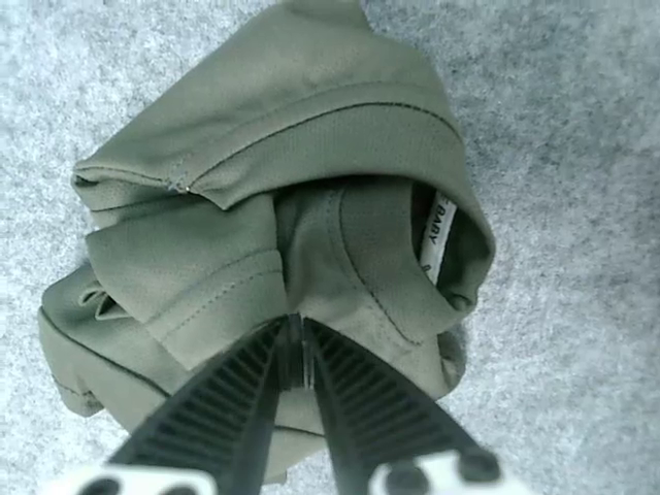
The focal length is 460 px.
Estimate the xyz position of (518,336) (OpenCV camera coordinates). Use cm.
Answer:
(7.8, 3.6, 19.2)

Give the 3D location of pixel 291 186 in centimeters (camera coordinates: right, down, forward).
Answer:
(-1.1, -1.8, 13.3)

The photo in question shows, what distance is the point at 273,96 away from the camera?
0.135 metres

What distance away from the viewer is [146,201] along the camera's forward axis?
148 mm

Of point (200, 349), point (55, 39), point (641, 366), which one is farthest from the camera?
point (641, 366)

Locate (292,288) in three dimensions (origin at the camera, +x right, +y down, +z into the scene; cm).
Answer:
(-1.0, 1.1, 13.2)

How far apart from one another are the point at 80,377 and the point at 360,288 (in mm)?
123

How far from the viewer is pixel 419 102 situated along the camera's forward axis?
122 mm

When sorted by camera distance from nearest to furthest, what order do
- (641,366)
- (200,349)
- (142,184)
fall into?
(200,349) → (142,184) → (641,366)

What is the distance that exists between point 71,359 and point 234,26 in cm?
12.9

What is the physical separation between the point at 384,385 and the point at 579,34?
0.450 feet

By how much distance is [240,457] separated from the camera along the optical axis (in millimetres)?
83

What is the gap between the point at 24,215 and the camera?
0.614 ft

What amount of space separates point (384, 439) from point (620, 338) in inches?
5.94

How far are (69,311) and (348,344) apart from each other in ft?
0.348

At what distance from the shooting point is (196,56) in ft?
0.543

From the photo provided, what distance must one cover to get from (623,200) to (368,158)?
11.3 centimetres

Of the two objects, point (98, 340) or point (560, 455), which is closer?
point (98, 340)

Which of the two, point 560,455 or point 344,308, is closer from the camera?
point 344,308

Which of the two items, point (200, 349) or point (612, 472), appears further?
point (612, 472)

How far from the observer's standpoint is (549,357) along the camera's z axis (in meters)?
0.194

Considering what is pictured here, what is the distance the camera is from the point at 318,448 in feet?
0.525

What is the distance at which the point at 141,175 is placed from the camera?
14.3 centimetres
